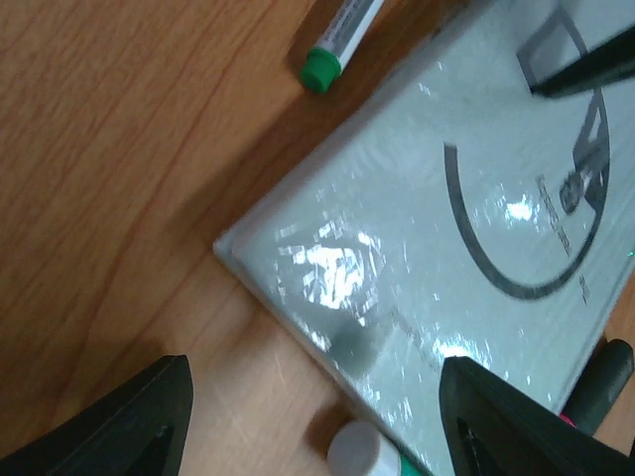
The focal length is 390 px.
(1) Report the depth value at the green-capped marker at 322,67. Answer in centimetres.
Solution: 10.8 cm.
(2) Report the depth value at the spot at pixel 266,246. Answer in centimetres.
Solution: 9.0 cm.
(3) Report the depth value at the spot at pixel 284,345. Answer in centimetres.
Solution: 11.5 cm.
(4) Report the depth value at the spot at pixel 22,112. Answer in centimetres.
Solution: 8.0 cm.
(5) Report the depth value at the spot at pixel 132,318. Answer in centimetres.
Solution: 9.3 cm.
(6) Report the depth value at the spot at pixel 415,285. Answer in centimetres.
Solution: 11.3 cm.
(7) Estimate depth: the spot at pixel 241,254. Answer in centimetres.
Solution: 8.9 cm.
